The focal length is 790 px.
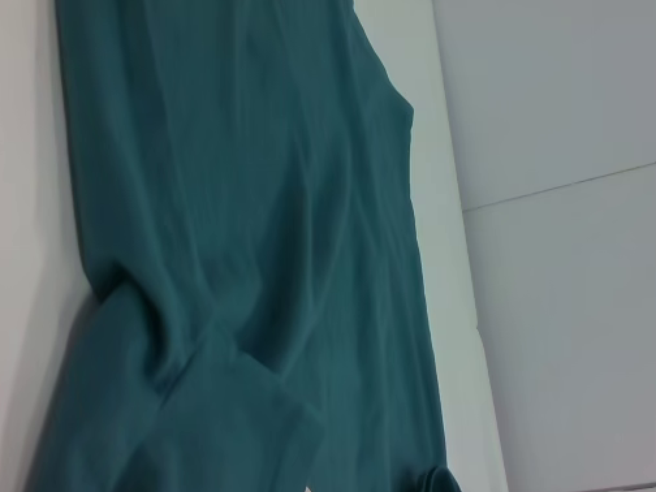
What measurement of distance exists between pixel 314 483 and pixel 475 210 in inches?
29.38

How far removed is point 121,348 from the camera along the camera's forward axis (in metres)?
0.239

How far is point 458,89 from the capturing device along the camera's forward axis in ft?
3.824

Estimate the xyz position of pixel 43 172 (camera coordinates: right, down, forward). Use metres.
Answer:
(-0.090, -0.023, 0.250)

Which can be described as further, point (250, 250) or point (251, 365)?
point (250, 250)

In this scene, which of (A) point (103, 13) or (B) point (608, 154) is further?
(B) point (608, 154)

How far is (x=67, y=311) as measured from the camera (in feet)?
0.804

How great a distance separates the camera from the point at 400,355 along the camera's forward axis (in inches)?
22.73

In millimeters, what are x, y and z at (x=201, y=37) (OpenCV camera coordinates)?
(-61, -100, 379)

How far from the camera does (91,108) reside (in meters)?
0.269

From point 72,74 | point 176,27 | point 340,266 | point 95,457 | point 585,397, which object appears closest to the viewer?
point 95,457

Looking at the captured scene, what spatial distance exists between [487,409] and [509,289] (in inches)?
7.24

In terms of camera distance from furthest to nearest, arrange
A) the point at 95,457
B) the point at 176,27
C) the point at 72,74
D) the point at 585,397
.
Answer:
the point at 585,397, the point at 176,27, the point at 72,74, the point at 95,457

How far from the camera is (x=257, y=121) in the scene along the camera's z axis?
424 millimetres

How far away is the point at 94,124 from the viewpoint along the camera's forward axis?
267 millimetres

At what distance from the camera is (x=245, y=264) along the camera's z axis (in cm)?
36.3

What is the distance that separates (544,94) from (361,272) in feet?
2.243

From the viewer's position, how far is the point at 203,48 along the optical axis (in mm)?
379

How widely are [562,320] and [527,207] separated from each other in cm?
16.3

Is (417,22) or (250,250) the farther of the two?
(417,22)

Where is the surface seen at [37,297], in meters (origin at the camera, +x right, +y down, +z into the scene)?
(-0.086, 0.015, 0.234)

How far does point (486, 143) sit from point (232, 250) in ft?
2.678

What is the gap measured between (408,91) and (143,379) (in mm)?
690
